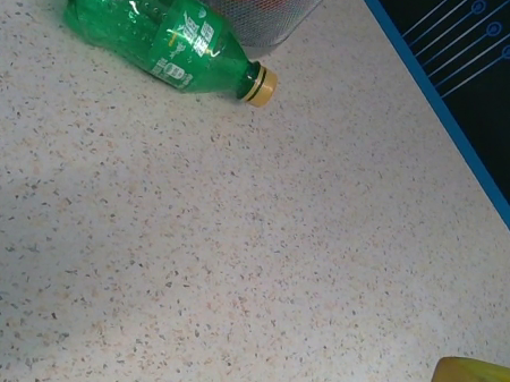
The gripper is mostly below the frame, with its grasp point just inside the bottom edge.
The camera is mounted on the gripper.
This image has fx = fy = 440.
> Ignoring left-right and up-down, how far ahead of the fingers along the gripper's axis is the yellow cap? No need to be exact.
28 centimetres.
> how far to strafe and how far to raise or lower to aim at the green bottle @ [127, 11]
No need to be exact.
Translate 6 centimetres left and 6 centimetres up.
> Would the tool's pointing direction hit within 1.6 centimetres of the yellow cap? Write 1 for yes and 0 for no.
0
> How much further along its pointing direction must the tool tip go to reach the level of the green bottle? No need to be exact.
Approx. 25 centimetres.
